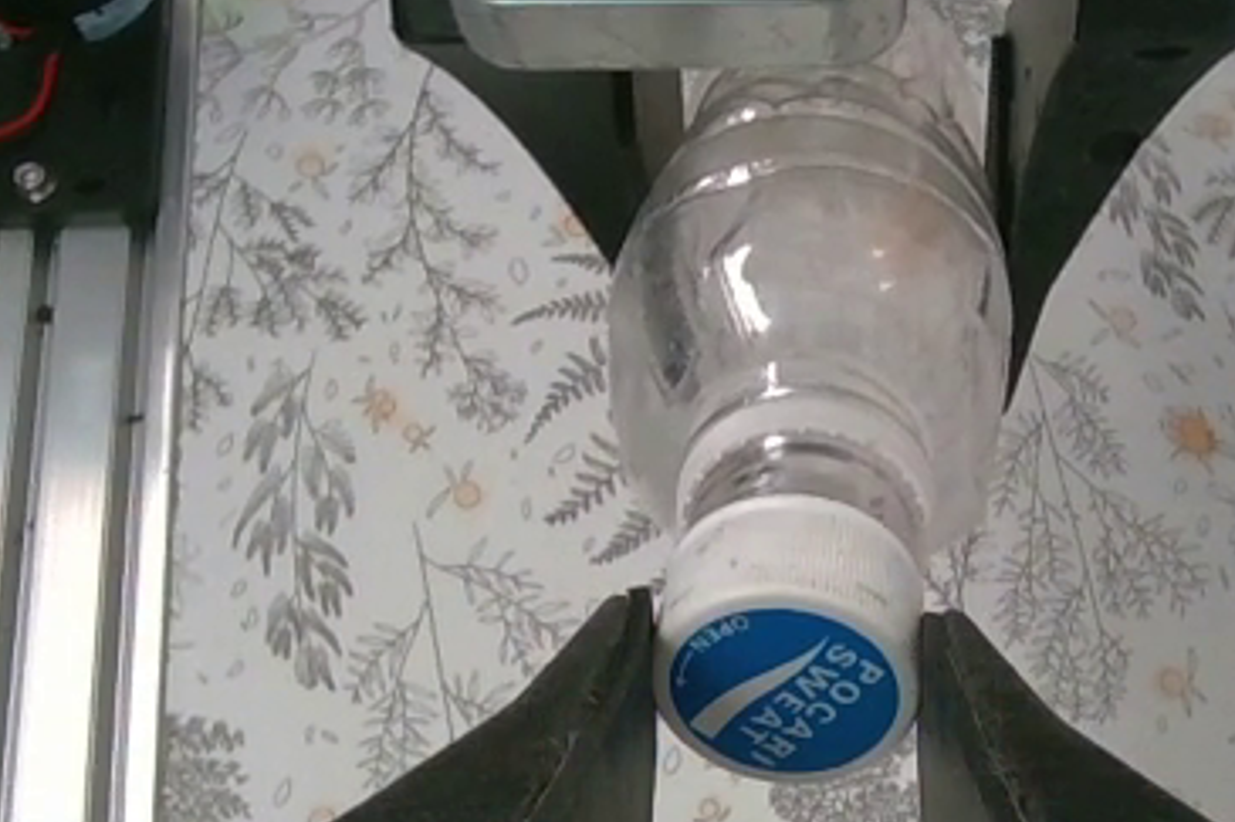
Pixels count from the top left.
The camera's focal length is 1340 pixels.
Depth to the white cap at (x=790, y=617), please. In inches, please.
5.3
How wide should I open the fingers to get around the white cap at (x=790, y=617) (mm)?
26
